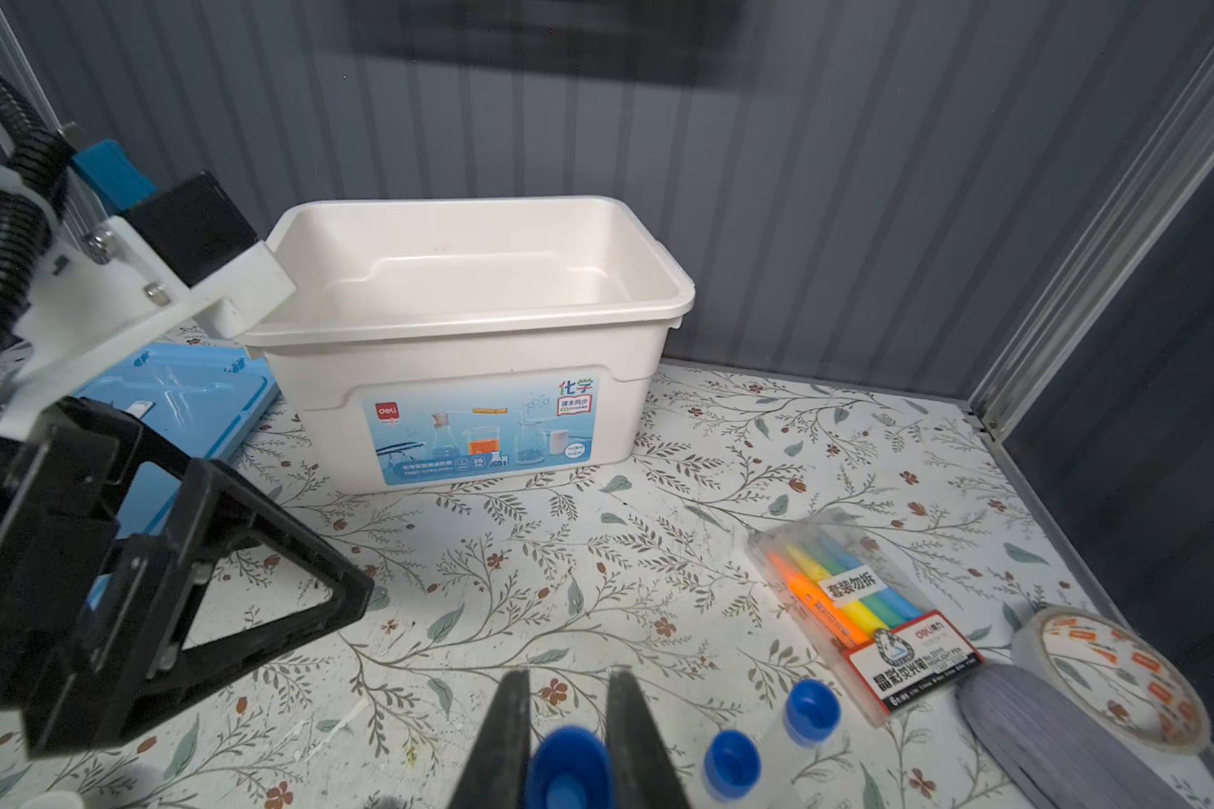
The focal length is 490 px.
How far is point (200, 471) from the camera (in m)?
0.13
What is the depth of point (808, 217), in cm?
52.3
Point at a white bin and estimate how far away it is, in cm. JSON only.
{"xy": [463, 341], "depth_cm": 33.5}
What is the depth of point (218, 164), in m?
0.60
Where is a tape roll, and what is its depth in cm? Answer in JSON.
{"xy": [1100, 664], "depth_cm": 34.8}
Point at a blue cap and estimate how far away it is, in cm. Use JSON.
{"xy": [734, 757], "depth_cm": 15.0}
